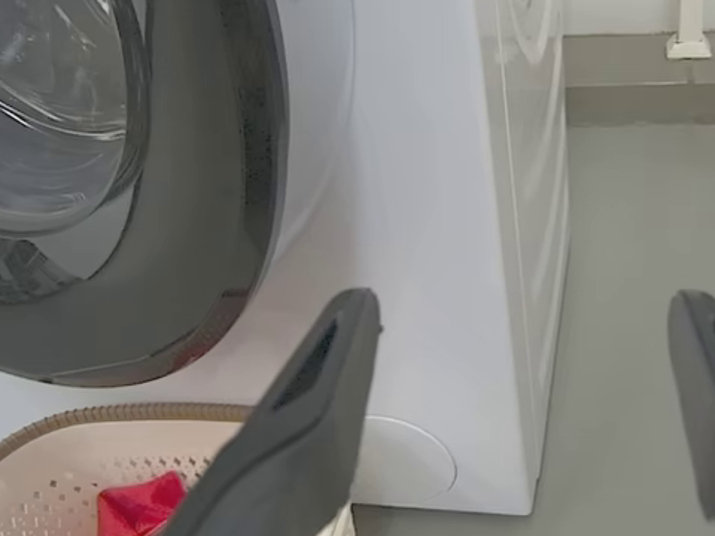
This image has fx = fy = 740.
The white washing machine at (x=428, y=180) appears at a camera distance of 0.43 metres.
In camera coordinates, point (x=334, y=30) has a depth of 0.41 metres.
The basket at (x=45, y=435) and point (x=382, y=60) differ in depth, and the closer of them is point (x=382, y=60).
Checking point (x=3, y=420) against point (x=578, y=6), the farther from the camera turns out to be point (x=578, y=6).
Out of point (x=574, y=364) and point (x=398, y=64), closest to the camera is point (x=398, y=64).
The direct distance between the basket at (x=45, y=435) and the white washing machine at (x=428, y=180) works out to 0.39 metres.
